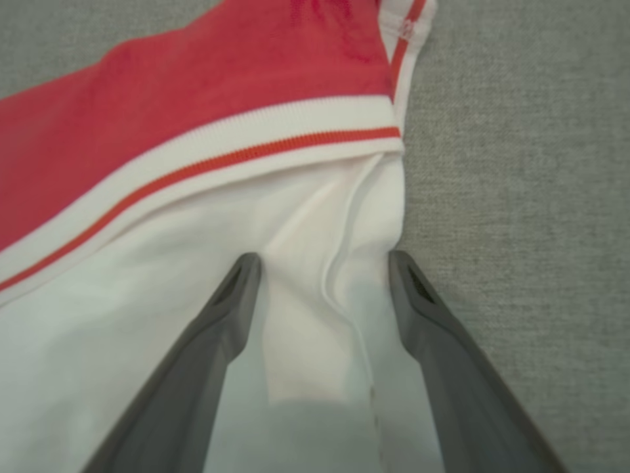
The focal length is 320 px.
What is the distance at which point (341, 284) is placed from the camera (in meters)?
0.10

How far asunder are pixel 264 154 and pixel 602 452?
0.423 feet

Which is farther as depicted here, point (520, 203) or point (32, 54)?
point (32, 54)

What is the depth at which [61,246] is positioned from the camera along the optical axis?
0.345 ft

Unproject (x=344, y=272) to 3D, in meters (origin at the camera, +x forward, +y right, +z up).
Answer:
(0.097, 0.009, -0.011)

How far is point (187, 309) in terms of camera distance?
10.3 cm

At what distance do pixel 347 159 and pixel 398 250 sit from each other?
32 mm

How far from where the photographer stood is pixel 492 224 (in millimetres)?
96

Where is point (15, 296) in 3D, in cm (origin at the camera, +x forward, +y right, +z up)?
(10.7, -10.4, -2.1)

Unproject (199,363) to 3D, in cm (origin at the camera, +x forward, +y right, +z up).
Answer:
(6.9, -2.5, -2.7)

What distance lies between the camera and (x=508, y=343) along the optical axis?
0.302 ft

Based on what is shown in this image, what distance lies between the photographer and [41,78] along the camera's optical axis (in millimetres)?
125

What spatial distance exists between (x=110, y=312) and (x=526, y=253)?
13.1 centimetres

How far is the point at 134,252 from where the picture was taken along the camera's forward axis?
0.10 m

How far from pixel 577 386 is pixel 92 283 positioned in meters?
0.15

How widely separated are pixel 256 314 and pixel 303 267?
21mm

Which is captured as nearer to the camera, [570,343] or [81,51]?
[570,343]

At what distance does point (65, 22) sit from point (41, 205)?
8.3cm

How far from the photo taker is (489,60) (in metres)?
0.10

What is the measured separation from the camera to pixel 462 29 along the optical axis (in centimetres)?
10.5

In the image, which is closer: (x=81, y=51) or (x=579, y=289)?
(x=579, y=289)
